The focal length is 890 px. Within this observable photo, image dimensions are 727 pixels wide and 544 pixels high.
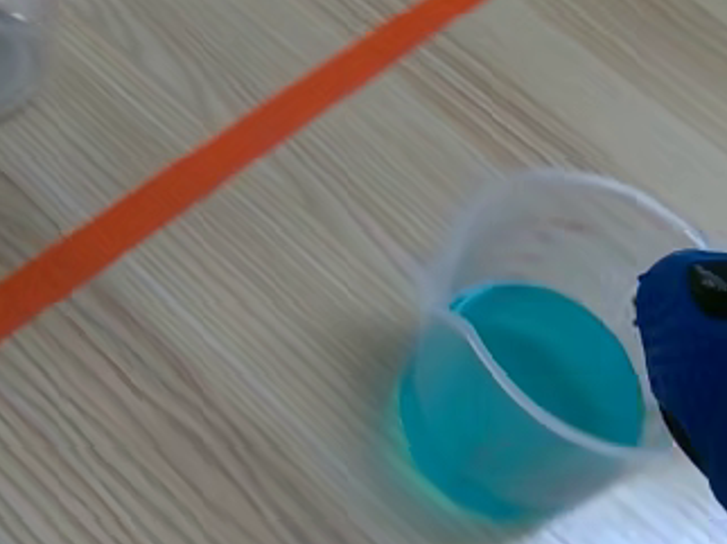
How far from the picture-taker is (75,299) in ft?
1.034

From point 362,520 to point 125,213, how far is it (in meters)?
0.145

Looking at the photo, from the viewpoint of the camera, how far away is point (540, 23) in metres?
0.432

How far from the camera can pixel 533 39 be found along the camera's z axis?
42.6 cm

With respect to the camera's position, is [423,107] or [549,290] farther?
[423,107]

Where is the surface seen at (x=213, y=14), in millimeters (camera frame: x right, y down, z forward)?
(-68, -116, 396)

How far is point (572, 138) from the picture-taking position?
1.308ft

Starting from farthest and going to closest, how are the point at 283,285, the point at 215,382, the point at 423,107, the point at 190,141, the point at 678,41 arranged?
1. the point at 678,41
2. the point at 423,107
3. the point at 190,141
4. the point at 283,285
5. the point at 215,382

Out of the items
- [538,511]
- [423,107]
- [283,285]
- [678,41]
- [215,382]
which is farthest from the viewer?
[678,41]

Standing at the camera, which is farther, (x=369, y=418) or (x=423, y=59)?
(x=423, y=59)

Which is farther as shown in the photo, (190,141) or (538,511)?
(190,141)

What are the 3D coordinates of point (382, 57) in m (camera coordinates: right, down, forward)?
(0.009, -0.098, 0.401)

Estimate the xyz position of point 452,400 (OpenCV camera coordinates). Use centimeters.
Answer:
(2.6, 3.7, 25.7)

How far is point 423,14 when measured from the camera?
0.420m

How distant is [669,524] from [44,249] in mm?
246

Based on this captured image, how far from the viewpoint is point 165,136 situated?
0.358 meters

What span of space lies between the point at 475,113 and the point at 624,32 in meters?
0.105

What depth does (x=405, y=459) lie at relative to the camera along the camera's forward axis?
309 millimetres

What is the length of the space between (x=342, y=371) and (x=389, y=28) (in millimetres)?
176

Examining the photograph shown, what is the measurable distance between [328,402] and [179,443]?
5.3 cm

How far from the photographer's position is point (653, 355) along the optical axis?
0.360ft

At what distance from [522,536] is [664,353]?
0.212 metres

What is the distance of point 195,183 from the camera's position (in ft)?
1.146
